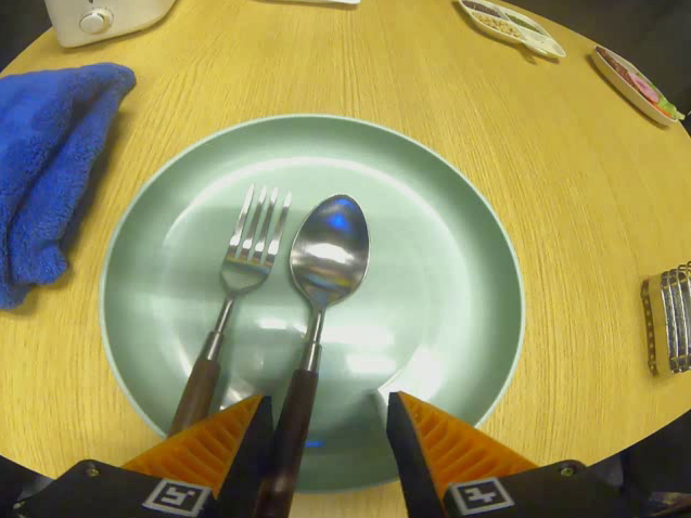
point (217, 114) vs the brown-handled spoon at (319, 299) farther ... point (217, 114)
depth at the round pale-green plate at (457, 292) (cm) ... 17.2
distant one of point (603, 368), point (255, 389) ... point (603, 368)
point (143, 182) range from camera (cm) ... 17.5
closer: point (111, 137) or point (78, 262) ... point (78, 262)
